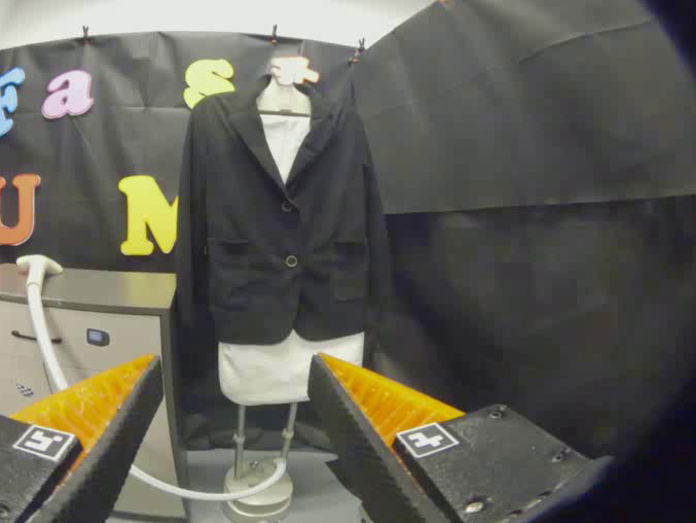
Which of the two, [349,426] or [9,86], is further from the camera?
[9,86]

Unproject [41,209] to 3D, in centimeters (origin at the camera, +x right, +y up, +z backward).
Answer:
(-98.9, 17.5, -72.9)

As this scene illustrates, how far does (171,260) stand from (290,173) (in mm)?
614

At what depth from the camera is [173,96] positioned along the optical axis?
34.96 inches

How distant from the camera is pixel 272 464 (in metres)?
0.89

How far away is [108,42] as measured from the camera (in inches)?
27.86

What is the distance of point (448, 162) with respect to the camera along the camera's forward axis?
2.815ft

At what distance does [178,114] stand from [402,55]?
0.84 m

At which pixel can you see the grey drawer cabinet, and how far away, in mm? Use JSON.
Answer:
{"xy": [67, 335], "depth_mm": 412}

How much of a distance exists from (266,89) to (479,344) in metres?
0.92

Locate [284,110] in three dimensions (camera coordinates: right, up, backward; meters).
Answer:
(-0.126, 0.392, -0.674)

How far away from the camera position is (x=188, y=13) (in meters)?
0.87

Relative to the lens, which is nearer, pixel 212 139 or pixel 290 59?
pixel 212 139

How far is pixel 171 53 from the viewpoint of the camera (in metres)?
0.84

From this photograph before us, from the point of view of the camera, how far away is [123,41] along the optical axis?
737mm

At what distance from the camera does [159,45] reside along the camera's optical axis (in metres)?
0.81

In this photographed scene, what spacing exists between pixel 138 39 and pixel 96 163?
0.59 metres

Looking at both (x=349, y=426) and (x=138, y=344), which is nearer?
(x=349, y=426)

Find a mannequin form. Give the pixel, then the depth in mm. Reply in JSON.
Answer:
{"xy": [285, 90], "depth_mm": 680}
